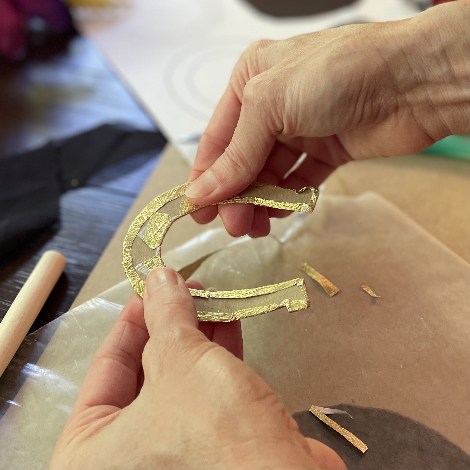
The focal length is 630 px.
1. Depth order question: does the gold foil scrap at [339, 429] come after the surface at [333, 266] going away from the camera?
Nope.
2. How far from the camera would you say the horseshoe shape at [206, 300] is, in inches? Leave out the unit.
12.0
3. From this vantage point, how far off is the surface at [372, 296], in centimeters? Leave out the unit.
34.0
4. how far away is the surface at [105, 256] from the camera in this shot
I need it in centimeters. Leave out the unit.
36.7
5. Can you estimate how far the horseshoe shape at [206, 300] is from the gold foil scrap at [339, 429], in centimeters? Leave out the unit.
8.8
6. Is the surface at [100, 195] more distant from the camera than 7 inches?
Yep.
